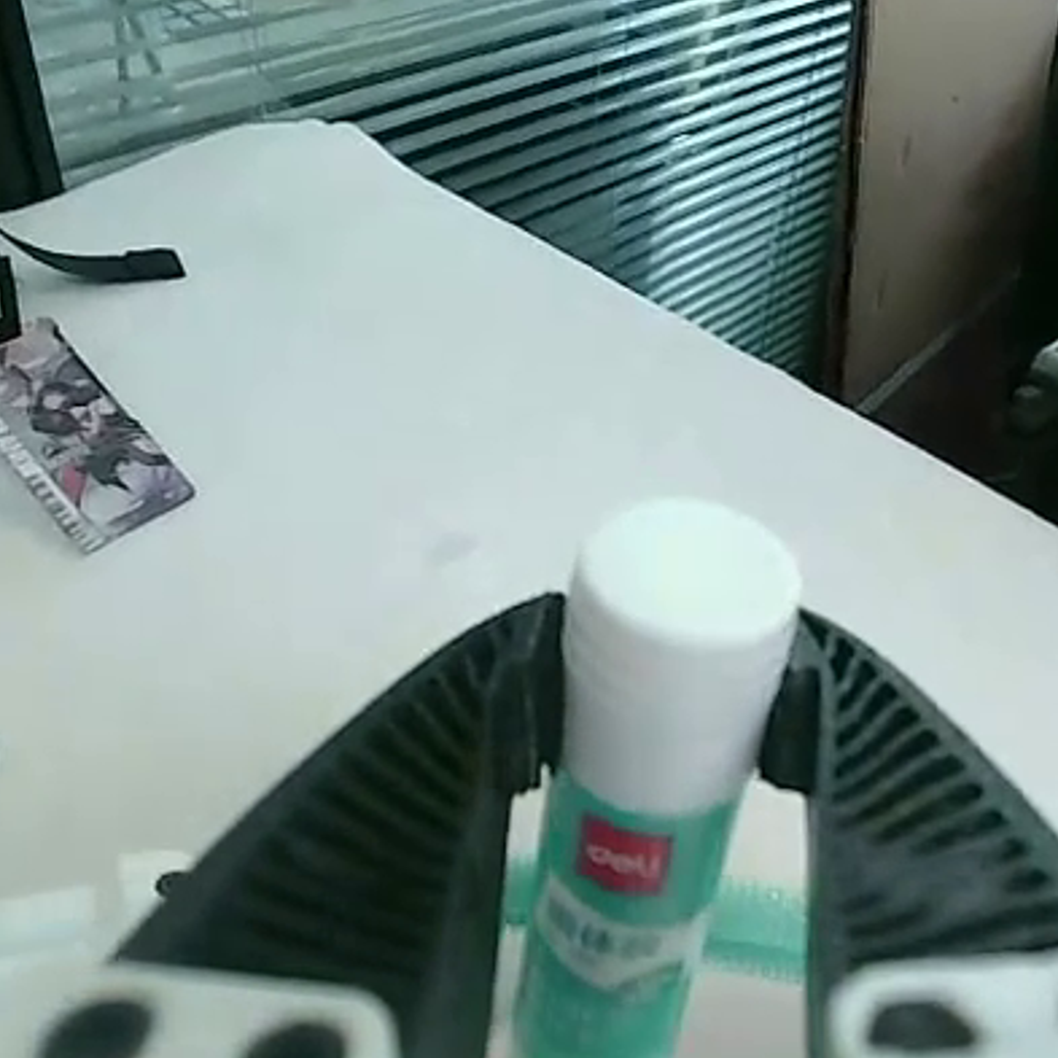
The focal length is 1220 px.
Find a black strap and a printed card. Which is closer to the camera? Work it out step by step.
Black strap: pixel (84, 267), depth ≈ 53.7 cm
Printed card: pixel (57, 429), depth ≈ 42.1 cm
Depths: 42.1 < 53.7
Closer: printed card
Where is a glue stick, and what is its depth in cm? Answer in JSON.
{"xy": [671, 685], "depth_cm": 12.1}
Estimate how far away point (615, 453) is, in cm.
50.3
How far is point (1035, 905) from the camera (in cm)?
8.9
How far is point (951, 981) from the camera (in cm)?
8.0
